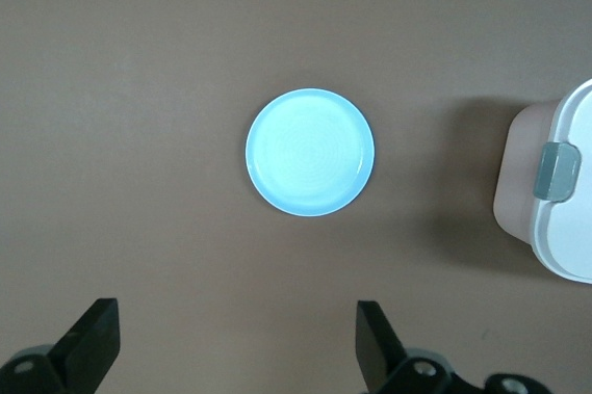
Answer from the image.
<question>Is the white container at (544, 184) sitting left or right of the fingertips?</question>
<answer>To grasp the white container, the jaws have to slide right.</answer>
